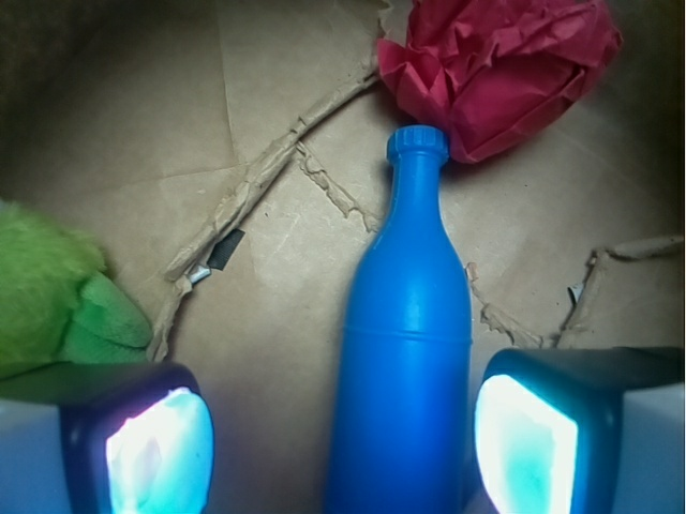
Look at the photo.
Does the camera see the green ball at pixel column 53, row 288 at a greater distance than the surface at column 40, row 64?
No.
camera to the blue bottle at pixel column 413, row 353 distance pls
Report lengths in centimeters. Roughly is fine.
8 centimeters.
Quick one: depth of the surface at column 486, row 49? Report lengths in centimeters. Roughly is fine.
7 centimeters.
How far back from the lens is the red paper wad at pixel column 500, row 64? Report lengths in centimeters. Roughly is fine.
7 centimeters.
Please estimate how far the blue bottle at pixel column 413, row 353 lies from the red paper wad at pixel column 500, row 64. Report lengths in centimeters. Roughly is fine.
7 centimeters.
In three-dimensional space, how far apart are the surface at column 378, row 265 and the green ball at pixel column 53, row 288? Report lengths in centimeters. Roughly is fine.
8 centimeters.
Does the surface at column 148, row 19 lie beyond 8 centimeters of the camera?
Yes.
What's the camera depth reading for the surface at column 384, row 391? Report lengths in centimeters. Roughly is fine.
8 centimeters.
